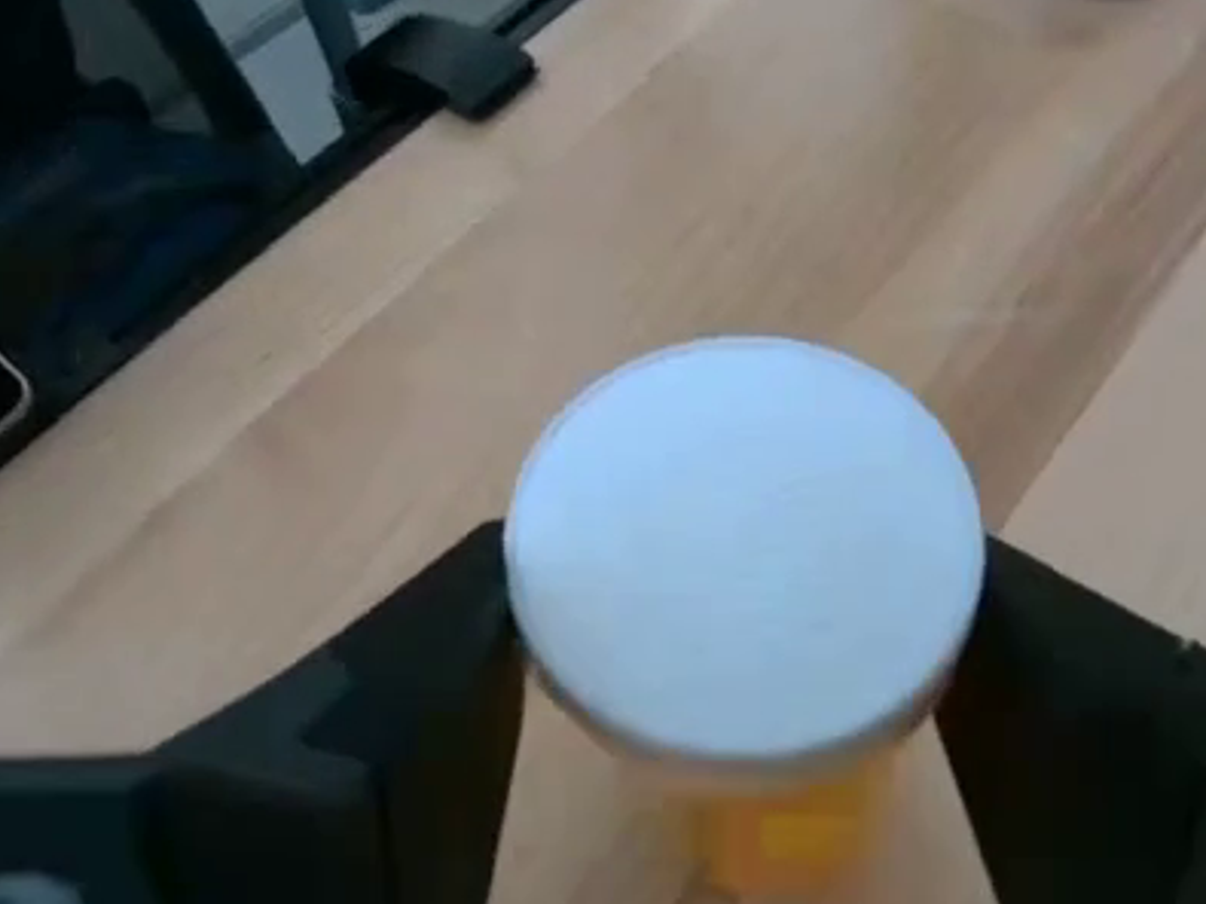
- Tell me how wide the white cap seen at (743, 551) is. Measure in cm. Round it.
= 4
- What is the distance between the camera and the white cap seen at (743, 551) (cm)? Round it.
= 9
